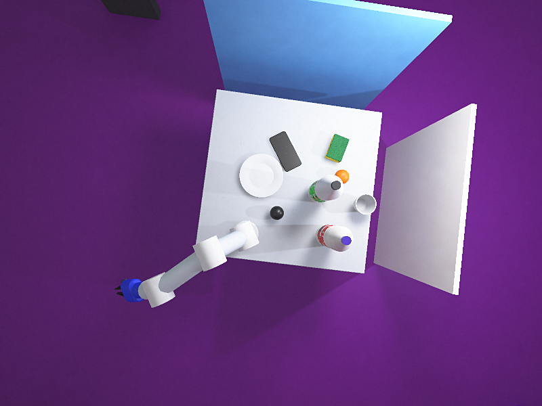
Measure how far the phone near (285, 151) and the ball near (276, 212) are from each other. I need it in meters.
Roughly 0.3 m.

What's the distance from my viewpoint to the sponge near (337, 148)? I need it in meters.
I'd estimate 1.3 m.

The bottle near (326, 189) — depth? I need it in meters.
The camera is 1.1 m from the bottle near (326, 189).

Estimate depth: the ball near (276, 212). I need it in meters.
Maybe 1.3 m.

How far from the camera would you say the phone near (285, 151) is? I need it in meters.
Around 1.4 m.

